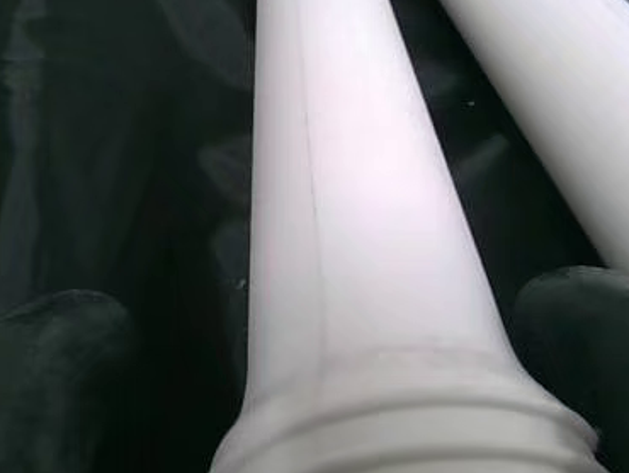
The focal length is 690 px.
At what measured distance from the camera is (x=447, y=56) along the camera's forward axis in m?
0.179

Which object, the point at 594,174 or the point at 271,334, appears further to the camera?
the point at 594,174

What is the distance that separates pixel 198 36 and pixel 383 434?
0.409 ft

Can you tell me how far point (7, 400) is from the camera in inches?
2.51

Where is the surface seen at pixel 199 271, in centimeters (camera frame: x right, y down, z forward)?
(-2.1, 0.6, 12.3)

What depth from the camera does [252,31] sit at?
0.167 meters

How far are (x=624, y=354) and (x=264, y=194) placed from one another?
57mm

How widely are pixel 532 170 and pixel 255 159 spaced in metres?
0.064

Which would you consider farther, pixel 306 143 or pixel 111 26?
pixel 111 26

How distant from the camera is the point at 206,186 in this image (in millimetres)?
137

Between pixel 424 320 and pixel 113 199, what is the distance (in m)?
0.073

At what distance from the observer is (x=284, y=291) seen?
0.090 m

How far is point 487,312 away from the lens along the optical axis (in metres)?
0.089

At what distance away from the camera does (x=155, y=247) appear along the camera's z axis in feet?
0.414

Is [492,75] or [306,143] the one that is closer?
[306,143]

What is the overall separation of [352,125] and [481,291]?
34mm

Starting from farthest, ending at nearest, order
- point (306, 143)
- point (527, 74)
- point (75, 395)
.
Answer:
point (527, 74) > point (306, 143) > point (75, 395)

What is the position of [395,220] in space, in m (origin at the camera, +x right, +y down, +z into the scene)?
(0.011, -0.002, 0.097)

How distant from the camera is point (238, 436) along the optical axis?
0.236 ft

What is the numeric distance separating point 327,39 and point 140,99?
44 mm

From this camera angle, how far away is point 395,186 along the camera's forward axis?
4.03 inches

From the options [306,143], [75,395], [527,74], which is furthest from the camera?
[527,74]

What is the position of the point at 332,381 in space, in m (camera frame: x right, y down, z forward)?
(0.002, 0.015, 0.073)
